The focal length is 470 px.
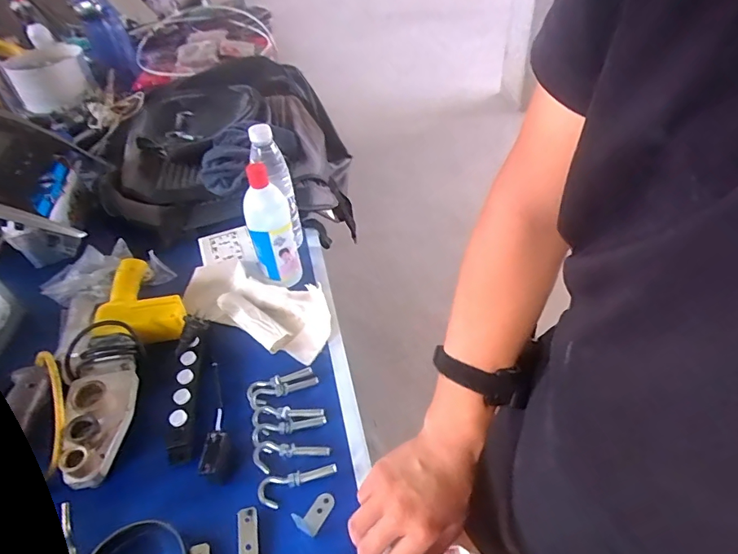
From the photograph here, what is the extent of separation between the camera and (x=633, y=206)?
234mm

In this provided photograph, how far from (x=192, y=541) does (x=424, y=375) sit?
1.089 metres

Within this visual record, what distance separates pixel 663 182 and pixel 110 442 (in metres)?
0.578

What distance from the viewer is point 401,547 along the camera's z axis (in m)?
0.396

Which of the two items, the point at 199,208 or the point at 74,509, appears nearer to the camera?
the point at 74,509

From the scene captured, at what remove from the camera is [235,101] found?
3.698 ft

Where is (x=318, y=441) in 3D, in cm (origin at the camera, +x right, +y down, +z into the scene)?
(-5.9, 19.4, 55.2)

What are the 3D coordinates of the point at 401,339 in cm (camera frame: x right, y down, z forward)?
(11.5, 21.8, 163.8)

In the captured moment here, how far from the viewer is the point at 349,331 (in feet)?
5.425

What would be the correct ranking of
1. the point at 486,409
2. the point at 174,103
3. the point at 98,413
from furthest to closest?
the point at 174,103 > the point at 98,413 > the point at 486,409

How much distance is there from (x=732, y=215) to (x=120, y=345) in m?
0.655

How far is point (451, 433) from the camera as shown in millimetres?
416

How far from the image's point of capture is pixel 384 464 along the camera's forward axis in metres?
0.434

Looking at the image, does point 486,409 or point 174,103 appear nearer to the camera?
point 486,409

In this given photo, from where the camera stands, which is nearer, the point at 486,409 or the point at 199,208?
the point at 486,409

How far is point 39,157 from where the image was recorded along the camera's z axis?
87.0 centimetres

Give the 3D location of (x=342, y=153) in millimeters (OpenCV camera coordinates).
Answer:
(-66, -309, 1175)

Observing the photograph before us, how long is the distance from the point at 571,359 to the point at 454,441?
0.171 m

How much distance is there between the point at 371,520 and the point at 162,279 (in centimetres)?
55.1

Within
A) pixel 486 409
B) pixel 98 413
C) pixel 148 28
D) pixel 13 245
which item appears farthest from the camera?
pixel 148 28

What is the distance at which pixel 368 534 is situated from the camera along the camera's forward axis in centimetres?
41.2

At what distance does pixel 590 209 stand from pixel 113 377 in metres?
0.574

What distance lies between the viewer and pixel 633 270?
225 mm
